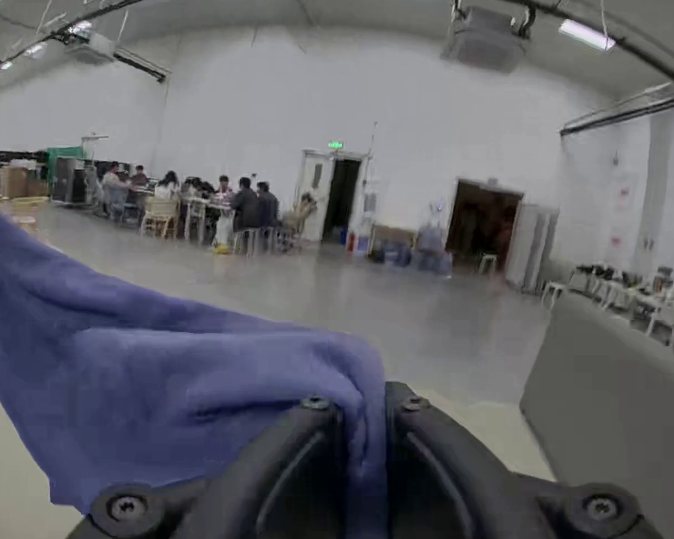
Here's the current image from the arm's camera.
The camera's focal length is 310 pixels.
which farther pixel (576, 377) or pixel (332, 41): Pixel (332, 41)
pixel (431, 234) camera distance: 628 cm
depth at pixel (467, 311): 407 cm
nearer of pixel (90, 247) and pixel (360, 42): Pixel (90, 247)
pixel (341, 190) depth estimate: 688 cm
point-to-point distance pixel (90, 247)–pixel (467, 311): 550 cm
